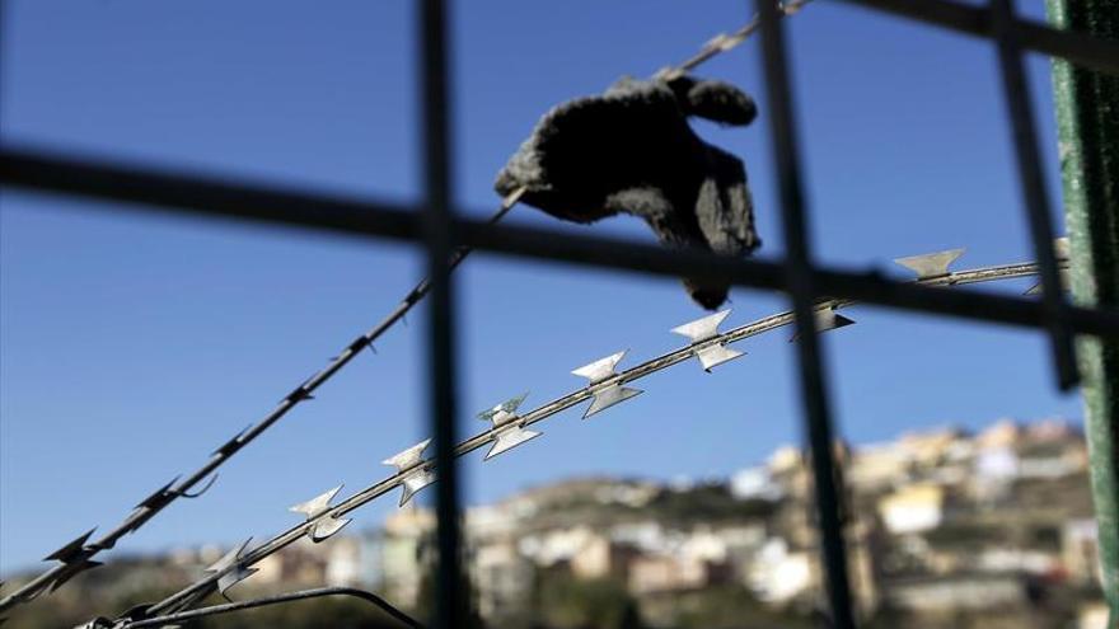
Operator: In this image, is the barbed wire at (x=593, y=392) narrower than 0.12ft?
Robot: yes
Operator: Do you know how wide the metal blade on wire at (x=602, y=376) is in feet? Leave out the unit.
Robot: 0.1
Operator: From the camera, how far is the barbed wire at (x=593, y=392) in feet? Leave out the unit.
Robot: 4.3
